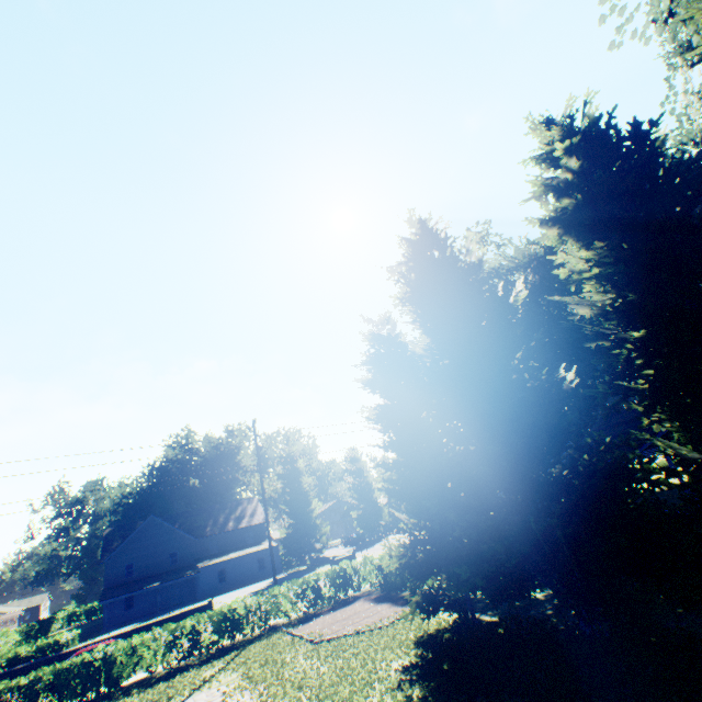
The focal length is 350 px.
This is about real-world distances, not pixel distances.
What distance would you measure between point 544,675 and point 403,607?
31.5 feet

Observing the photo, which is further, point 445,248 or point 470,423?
point 445,248

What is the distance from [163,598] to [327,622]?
131 ft

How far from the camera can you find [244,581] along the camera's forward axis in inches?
1767

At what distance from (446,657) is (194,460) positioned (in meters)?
70.0

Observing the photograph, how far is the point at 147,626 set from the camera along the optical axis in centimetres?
2811

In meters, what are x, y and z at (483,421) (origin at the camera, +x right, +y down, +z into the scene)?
(3.68, 1.97, 9.77)

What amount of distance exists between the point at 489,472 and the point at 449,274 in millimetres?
6242

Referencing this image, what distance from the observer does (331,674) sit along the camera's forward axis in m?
10.8

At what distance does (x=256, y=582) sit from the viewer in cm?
4325

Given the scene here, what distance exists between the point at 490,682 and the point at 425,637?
14.0 ft

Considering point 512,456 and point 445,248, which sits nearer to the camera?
point 512,456

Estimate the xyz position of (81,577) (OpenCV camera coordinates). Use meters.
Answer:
(-58.16, 48.92, 75.81)

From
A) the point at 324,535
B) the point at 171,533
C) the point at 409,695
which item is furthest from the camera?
the point at 171,533

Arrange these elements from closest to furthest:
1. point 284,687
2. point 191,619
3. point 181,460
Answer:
1. point 284,687
2. point 191,619
3. point 181,460

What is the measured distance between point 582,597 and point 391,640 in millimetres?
7103

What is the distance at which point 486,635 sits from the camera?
34.6 ft

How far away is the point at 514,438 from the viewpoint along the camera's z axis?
916cm

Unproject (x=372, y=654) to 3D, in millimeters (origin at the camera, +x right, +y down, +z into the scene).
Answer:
(702, 9950, 11516)

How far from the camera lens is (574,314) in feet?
28.9

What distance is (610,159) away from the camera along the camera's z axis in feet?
25.2

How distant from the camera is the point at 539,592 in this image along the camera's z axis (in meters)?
13.0

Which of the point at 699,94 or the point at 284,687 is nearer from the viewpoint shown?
the point at 284,687
